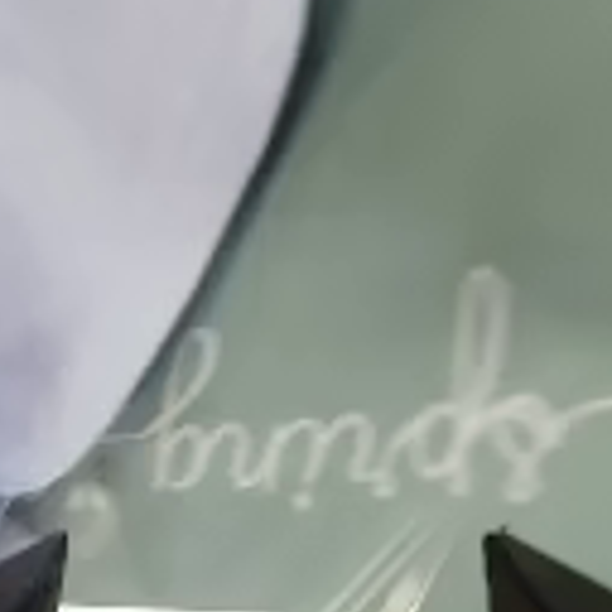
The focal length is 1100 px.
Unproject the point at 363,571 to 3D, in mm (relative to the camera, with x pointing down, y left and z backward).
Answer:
(58, -13, -242)

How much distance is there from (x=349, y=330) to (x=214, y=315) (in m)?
0.03

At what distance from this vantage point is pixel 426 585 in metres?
0.23

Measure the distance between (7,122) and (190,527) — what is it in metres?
0.10

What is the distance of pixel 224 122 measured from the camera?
0.22 metres

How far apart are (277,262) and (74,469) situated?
0.09 meters

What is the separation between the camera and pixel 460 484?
22.3cm

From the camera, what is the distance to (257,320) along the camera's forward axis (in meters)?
0.24

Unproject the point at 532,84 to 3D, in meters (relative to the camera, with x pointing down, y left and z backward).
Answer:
(-0.038, -0.039, -0.193)

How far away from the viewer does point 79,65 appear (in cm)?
23.4

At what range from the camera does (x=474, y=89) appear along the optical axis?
0.20 meters

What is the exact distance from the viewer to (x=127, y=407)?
264mm

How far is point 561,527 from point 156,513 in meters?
0.10

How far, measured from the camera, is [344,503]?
0.784ft

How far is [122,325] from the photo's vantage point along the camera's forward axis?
0.25 metres

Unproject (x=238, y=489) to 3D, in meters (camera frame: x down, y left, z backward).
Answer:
(0.042, 0.016, -0.253)

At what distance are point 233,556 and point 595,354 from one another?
0.342 ft

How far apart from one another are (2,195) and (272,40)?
0.268 feet
